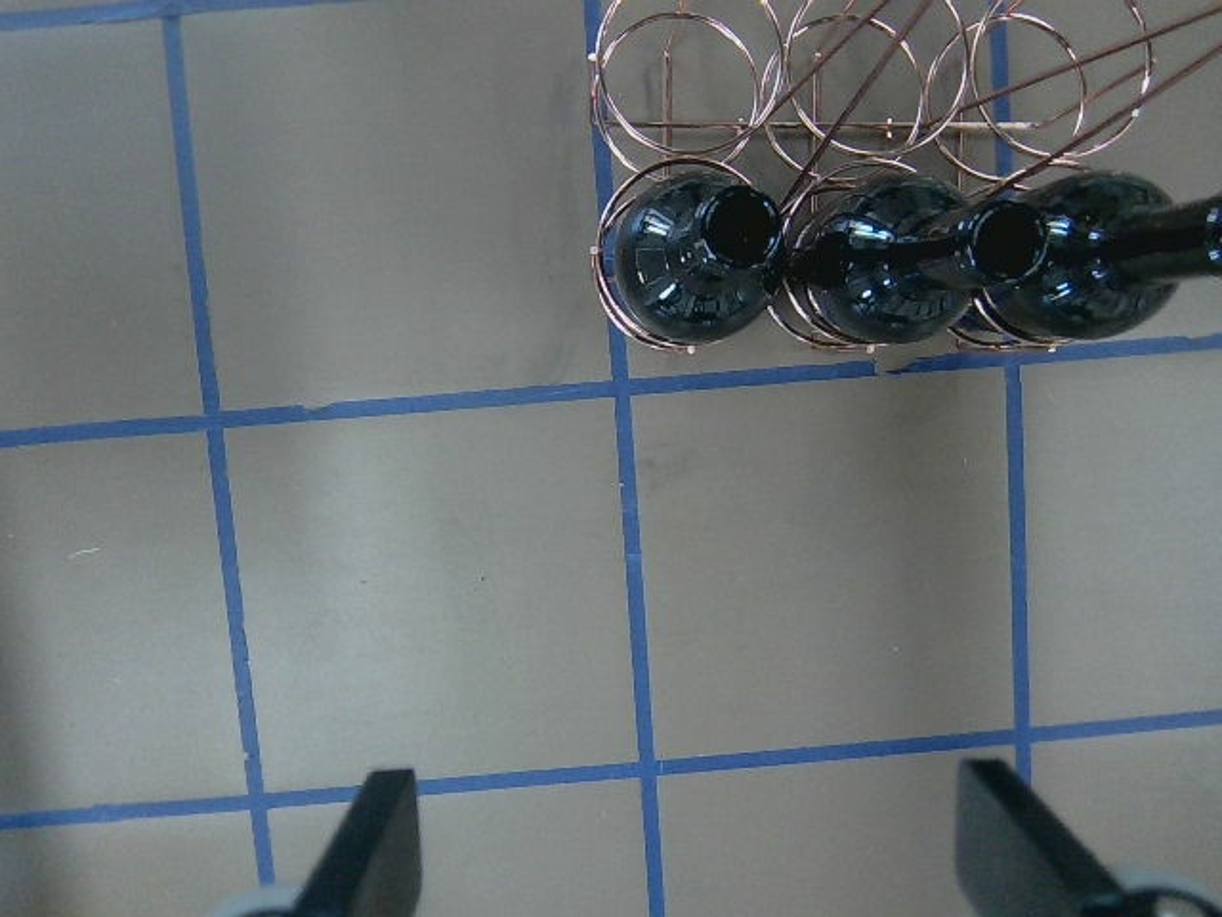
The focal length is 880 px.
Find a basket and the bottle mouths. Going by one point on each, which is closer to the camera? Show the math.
Basket: at (669, 79), depth ≈ 51.1 cm
Bottle mouths: at (736, 228), depth ≈ 32.8 cm
Compare the depths: 32.8 < 51.1
Closer to the camera: bottle mouths
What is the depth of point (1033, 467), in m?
0.539
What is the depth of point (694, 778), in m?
0.554
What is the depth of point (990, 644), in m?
0.550
